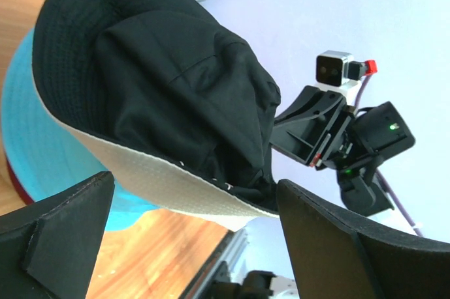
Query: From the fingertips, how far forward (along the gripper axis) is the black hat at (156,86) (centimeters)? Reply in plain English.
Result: Along the tool axis, the black hat at (156,86) sits beyond the tool tip by 6.4 cm.
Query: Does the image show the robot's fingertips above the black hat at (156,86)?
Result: No.
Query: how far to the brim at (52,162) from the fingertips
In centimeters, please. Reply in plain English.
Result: From the end effector fingertips to the brim at (52,162) it is 14.7 cm.
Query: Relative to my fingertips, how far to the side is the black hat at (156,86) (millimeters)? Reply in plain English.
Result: The lateral move that lines the hand up with the black hat at (156,86) is 26 mm to the left.
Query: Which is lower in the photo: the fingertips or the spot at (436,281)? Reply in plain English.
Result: The spot at (436,281) is lower in the photo.
